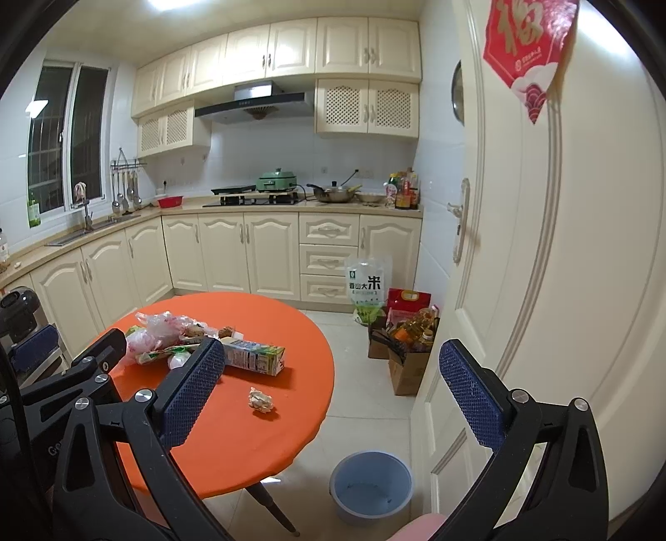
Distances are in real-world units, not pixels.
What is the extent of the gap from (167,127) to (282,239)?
1651 millimetres

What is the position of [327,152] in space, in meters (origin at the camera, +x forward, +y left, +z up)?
(2.042, 0.020, 1.006)

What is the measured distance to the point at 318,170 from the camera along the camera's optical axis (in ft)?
6.925

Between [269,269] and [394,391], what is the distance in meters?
1.212

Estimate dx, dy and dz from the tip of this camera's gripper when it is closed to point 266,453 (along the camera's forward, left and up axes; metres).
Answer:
(0.129, 0.082, -0.198)

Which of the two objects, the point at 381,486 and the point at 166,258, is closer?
the point at 381,486

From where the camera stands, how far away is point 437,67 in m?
0.990

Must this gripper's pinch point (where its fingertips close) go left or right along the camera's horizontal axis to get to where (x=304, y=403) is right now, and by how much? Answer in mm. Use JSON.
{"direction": "left", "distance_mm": 39}

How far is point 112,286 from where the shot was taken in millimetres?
1356

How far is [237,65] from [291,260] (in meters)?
1.688

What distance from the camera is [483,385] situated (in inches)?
2.91

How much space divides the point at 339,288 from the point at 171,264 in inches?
58.69

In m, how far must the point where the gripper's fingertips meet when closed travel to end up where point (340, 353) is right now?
1.466

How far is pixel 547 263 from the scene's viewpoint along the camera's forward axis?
0.289 meters

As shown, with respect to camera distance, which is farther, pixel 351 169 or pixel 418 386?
pixel 351 169

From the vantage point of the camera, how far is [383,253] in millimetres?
1704

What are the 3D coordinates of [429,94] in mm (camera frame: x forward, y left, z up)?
(1233, -613, 1081)

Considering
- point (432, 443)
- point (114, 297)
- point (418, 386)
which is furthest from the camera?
point (114, 297)

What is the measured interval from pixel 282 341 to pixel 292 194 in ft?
5.337

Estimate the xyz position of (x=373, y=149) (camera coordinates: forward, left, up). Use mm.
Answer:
(1965, -363, 1007)

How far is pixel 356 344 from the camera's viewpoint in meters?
1.600

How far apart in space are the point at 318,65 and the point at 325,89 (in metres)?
0.202

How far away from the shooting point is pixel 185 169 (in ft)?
7.302

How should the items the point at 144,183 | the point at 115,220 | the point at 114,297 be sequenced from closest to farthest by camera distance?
the point at 114,297 < the point at 115,220 < the point at 144,183

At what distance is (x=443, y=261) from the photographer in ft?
3.755

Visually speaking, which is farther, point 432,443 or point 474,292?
point 432,443

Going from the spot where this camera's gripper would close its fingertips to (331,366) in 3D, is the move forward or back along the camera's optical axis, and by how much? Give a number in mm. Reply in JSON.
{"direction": "forward", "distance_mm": 302}
